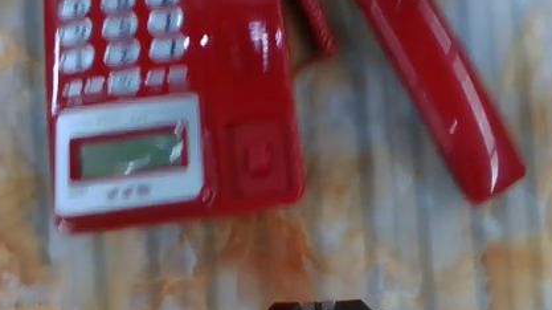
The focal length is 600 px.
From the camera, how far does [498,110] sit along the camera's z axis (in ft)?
1.409

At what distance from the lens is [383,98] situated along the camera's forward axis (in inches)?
17.19

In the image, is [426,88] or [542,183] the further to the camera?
[542,183]

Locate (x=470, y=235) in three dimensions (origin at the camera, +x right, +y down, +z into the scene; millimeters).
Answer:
(143, 59, 429)

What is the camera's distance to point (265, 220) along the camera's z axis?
0.441 meters

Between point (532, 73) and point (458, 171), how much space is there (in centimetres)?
9.9

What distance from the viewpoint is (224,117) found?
1.297 feet

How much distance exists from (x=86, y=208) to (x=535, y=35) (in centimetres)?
33.5

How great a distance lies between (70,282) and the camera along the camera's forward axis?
451 millimetres

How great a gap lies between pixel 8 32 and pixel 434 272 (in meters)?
0.359

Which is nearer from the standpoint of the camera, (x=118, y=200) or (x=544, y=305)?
(x=118, y=200)

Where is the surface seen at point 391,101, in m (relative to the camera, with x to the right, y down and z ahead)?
(0.085, -0.040, 0.436)

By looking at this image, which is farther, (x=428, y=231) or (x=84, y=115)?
(x=428, y=231)

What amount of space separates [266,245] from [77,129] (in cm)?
15.3

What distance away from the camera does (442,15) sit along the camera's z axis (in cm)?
40.8

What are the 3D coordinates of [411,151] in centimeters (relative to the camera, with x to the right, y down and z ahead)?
(9.9, -0.2, 43.4)

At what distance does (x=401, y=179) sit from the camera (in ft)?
1.424

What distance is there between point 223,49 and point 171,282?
0.174 m

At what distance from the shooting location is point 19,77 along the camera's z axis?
45.7 centimetres

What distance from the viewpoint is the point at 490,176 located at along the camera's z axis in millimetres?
397

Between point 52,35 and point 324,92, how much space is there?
190 mm
